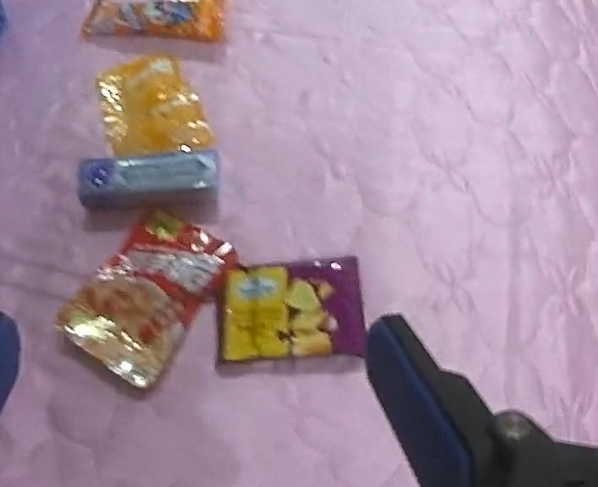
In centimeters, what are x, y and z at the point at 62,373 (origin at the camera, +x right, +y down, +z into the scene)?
(-11.9, 7.0, 24.2)

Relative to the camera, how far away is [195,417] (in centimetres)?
23.8

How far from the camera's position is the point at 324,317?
0.252 m

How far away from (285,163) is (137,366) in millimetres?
141

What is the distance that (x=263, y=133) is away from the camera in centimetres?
31.0

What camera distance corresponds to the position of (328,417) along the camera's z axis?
24.0 cm

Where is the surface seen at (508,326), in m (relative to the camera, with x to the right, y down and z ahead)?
(0.113, 0.046, 0.260)

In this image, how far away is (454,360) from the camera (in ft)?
0.828

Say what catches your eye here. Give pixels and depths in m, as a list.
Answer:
- orange bar pack (156, 17): 0.324 m
- red noodle bag (143, 308): 0.255 m
- purple-and-yellow chip bag (289, 312): 0.253 m
- blue-grey roll pack (147, 181): 0.271 m
- gold-orange pouch (153, 104): 0.310 m

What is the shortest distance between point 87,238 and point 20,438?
11.9 cm

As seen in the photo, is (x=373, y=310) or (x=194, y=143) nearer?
(x=373, y=310)

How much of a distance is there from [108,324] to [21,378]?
0.191ft

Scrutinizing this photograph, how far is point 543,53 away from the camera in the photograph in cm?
34.3

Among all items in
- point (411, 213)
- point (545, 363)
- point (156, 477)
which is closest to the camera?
point (156, 477)

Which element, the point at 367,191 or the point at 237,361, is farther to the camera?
the point at 367,191

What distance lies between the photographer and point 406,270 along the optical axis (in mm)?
273

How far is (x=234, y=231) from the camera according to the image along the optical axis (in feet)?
0.921

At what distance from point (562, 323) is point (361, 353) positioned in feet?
0.386
